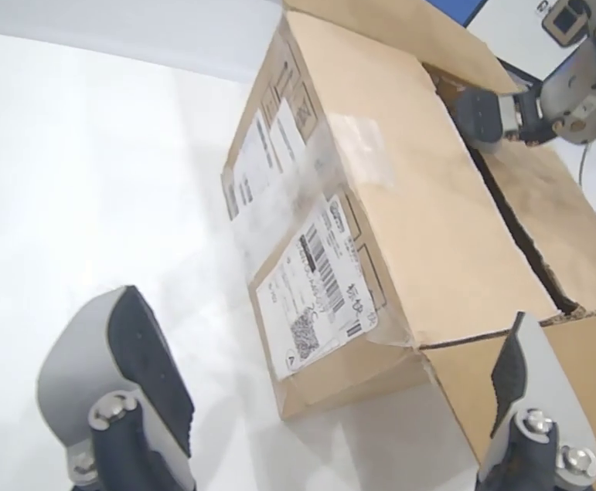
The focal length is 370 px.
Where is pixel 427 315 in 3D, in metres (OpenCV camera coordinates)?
(0.058, 0.031, 0.160)

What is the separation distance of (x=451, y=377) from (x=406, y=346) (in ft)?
0.072

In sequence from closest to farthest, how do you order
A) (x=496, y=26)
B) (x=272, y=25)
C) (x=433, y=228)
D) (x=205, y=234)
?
(x=433, y=228)
(x=205, y=234)
(x=272, y=25)
(x=496, y=26)

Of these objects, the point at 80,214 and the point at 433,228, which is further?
the point at 80,214

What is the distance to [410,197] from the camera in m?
0.203

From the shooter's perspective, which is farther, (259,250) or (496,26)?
(496,26)

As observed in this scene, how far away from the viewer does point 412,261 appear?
0.176m

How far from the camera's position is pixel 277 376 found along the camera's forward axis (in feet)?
0.868

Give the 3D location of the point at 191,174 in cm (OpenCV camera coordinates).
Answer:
(-9.9, -6.6, 36.4)

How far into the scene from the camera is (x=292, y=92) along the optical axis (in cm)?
24.2

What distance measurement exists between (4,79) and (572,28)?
18.97 inches

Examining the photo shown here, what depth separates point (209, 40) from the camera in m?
1.714

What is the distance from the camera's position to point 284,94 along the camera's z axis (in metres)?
0.250

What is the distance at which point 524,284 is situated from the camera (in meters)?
0.209

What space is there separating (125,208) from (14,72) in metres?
0.158

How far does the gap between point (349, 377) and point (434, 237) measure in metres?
0.087

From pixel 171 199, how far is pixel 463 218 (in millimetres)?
243

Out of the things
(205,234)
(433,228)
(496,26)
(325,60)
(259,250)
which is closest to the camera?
(433,228)

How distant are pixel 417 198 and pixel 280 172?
0.095 metres

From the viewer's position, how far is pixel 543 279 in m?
0.273

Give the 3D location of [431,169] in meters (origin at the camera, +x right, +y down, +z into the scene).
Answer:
(0.082, -0.047, 0.228)

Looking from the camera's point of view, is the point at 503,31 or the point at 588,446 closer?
the point at 588,446

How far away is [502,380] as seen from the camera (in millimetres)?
99
